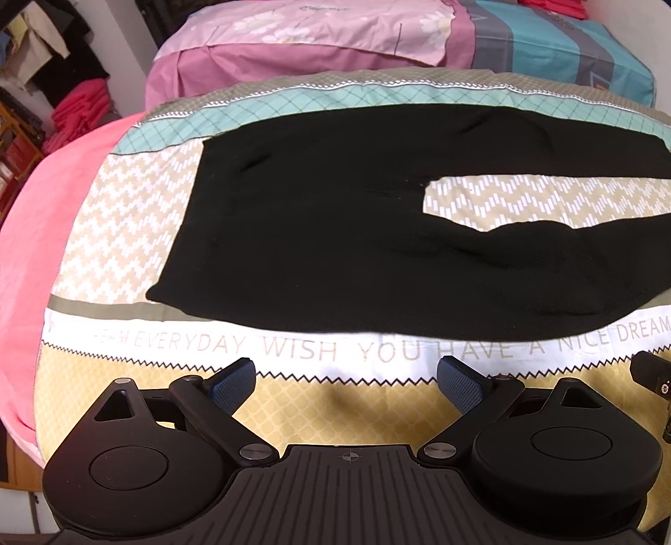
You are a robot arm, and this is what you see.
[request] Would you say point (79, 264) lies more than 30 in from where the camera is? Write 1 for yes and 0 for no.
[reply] 0
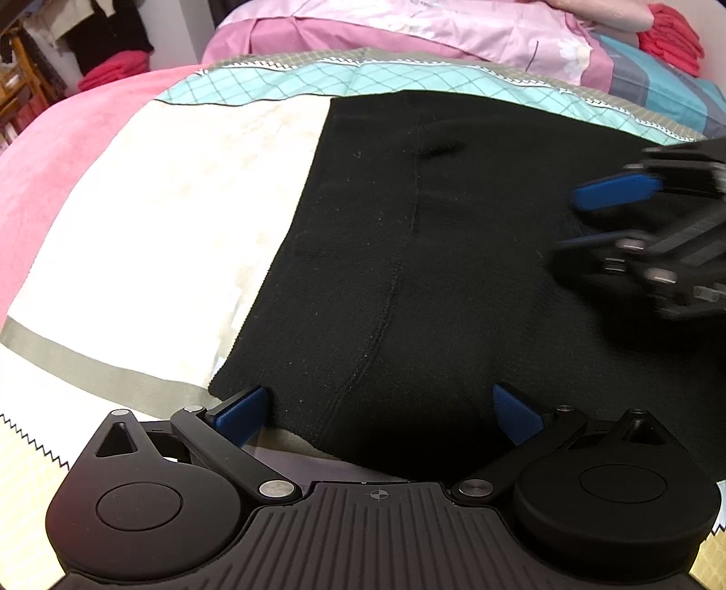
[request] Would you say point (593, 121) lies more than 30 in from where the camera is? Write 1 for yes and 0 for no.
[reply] 0
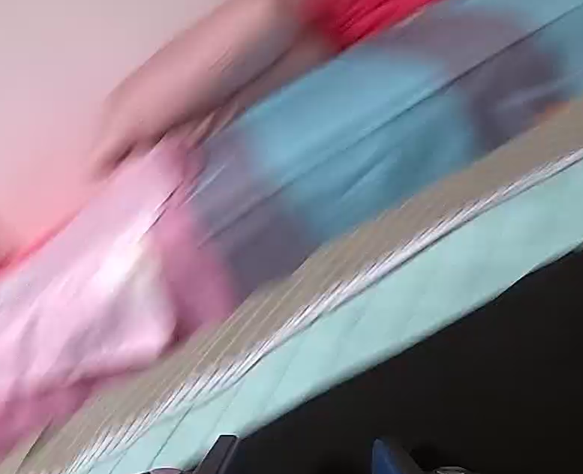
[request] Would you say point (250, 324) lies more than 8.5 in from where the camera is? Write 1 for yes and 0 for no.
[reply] 1
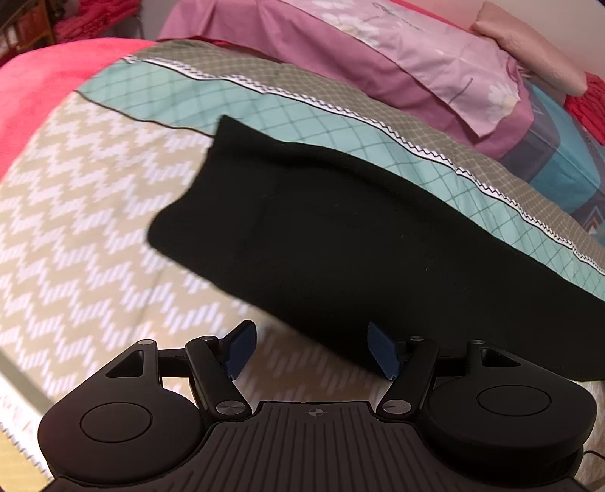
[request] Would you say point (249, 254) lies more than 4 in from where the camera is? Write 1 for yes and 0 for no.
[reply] 1
